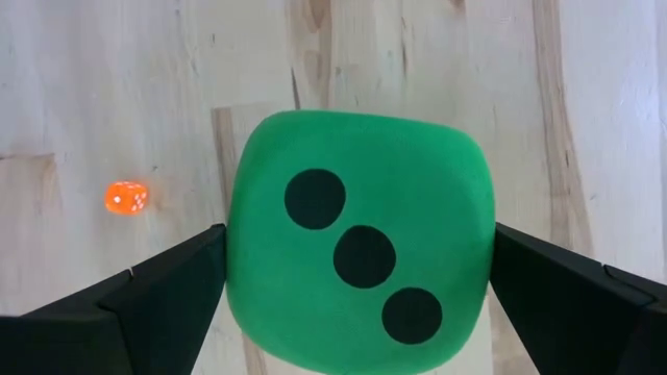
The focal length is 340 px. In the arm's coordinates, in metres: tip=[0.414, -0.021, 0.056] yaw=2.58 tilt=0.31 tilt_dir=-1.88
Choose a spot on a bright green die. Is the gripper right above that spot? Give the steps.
Bright green die: pixel (359, 208)
Spot straight below the gripper: (365, 244)
Offset right in the picture ≈ -0.002 m
Offset up in the picture ≈ 0.013 m
Picture right, in the arm's axes = (cos(yaw), sin(yaw)) = (cos(2.58), sin(2.58)) = (-0.846, 0.533)
Picture up, in the arm's axes = (-sin(yaw), cos(yaw)) = (-0.533, -0.846)
Move = offset right × picture right + offset up × picture up = -0.002 × (-0.846, 0.533) + 0.013 × (-0.533, -0.846) = (-0.005, -0.012) m
New position = tip + move = (0.414, -0.021) + (-0.005, -0.012) = (0.409, -0.033) m
Distance to move = √((-0.005)² + (-0.012)²) = 0.013 m
Lined up (within 0.02 m)? 0.013 < 0.02, so yes
